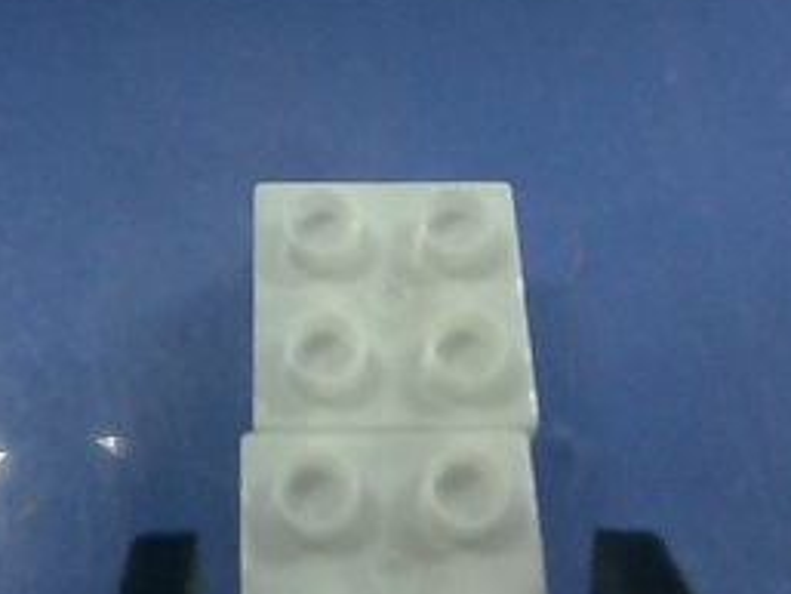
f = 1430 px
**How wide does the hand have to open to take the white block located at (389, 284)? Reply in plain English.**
Around 3.1 cm, I'd say.

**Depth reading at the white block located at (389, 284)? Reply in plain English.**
The white block located at (389, 284) sits about 17.0 cm away.

